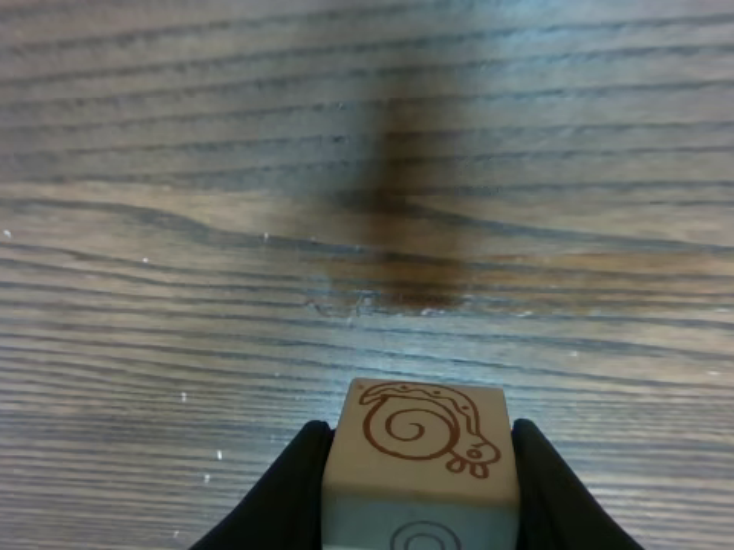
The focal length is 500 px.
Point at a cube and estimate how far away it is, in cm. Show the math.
Pixel: (421, 474)
Opposite edges: (326, 464), (514, 464)
Apparent size = 514 − 326 = 188 px
Real size ≈ 3.0 cm
Depth = focal length × real size / apparent size = 500 × 3.0 / 188 = 8.0 cm
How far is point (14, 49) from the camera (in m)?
0.118
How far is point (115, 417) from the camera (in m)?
0.153
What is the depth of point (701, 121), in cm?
11.9
